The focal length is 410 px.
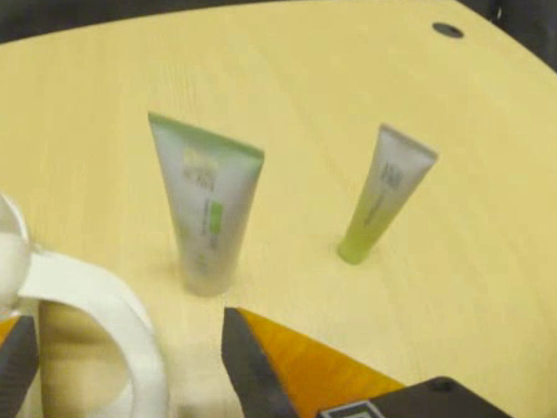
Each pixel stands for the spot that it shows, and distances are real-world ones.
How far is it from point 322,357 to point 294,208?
0.238 metres

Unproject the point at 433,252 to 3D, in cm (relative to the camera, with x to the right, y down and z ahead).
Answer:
(13.9, 4.6, 33.4)

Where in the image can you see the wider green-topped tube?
(207, 200)

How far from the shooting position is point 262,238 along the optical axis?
33.3cm

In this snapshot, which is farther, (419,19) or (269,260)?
(419,19)

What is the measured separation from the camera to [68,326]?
26.1 cm

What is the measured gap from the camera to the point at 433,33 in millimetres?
615

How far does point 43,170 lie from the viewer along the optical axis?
1.202ft

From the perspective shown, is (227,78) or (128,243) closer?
(128,243)

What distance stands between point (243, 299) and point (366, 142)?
0.745 ft

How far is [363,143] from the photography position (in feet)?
1.361

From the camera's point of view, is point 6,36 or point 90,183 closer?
point 90,183

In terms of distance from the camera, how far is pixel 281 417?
0.303 feet

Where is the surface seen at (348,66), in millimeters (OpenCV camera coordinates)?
(107, -209, 515)

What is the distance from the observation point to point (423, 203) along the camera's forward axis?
1.205 feet

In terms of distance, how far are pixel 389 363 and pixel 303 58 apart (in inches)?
17.41

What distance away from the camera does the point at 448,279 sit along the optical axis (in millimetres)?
316

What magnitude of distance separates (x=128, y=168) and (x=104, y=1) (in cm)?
58.6
